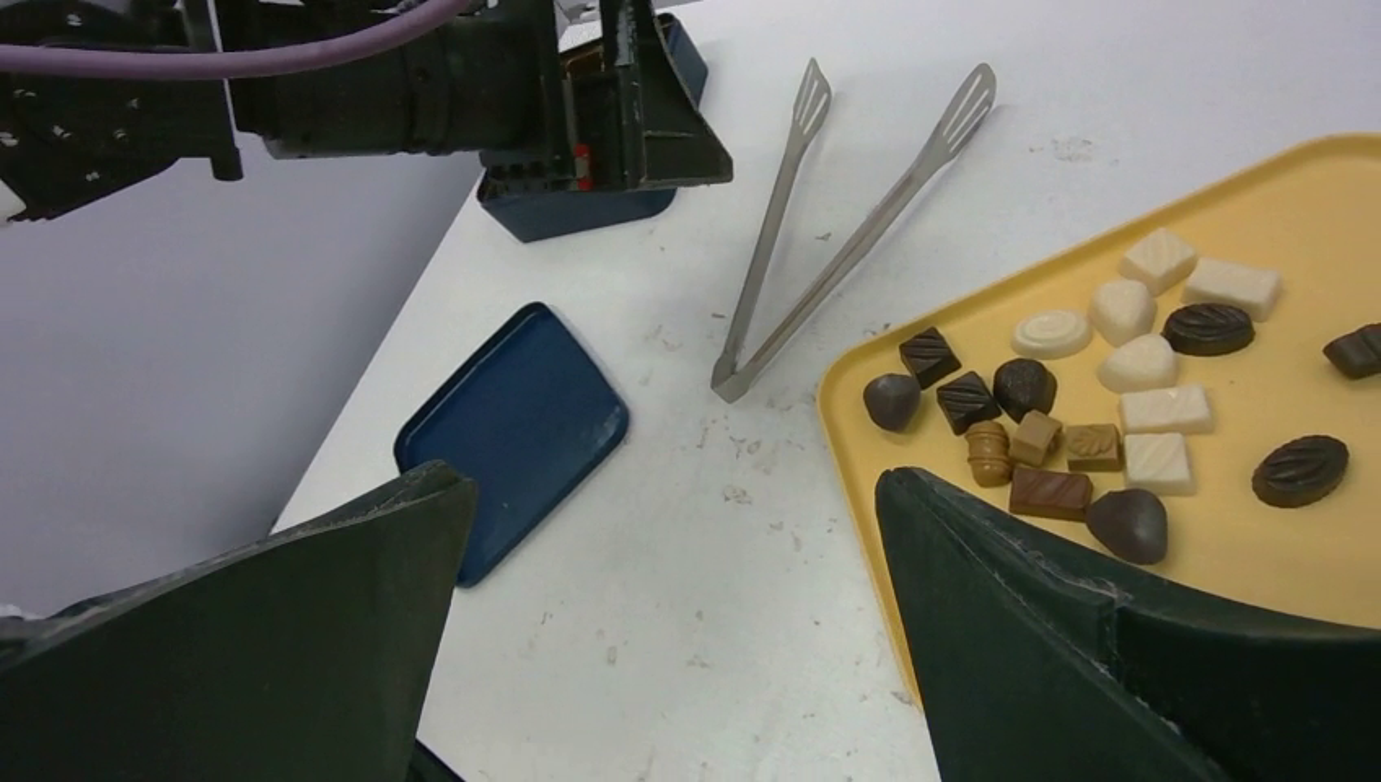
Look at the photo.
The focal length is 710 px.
**Camera-to-chocolate at <1302, 471> range? Report lengths in mm. Leave out the unit.**
287

**I'm curious how wide the cream cube at <1158, 261> is. Report lengths in mm. Leave out the unit.**
29

**What's the z-distance of the yellow tray from the camera? Report lengths in mm. Leave out the unit.**
346

**What is the direct line distance between the yellow tray at <1287, 219> and the chocolate at <1302, 471>? Report lengths in mm. Leave out the unit.**
140

